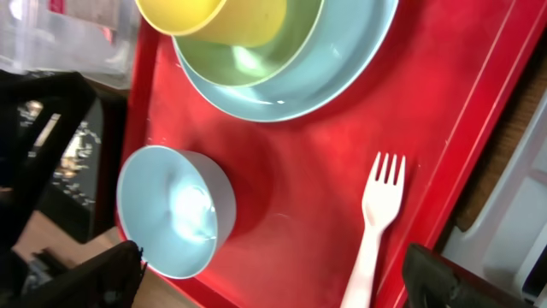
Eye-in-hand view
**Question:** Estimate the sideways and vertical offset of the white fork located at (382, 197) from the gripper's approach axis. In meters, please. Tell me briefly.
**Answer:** Move 0.079m to the right and 0.039m down.

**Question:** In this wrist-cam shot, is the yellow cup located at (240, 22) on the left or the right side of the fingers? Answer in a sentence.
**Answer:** To reach the yellow cup located at (240, 22), the hand has to go left.

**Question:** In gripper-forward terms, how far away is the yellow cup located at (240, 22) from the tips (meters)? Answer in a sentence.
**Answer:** Depth-wise, along the approach, the yellow cup located at (240, 22) lies in front of the fingers by 0.105m.

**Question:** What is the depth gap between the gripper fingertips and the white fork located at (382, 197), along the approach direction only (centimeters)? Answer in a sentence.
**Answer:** Measured along the approach axis, the fingertips are short of the white fork located at (382, 197) by 9.5cm.

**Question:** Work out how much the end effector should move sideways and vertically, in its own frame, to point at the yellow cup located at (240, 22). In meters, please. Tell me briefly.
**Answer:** The gripper should go 0.018m to the left and 0.073m up.

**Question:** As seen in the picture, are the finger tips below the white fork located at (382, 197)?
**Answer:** Yes.

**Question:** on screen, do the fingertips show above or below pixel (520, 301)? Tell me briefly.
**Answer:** The fingertips appear above pixel (520, 301) in the picture.

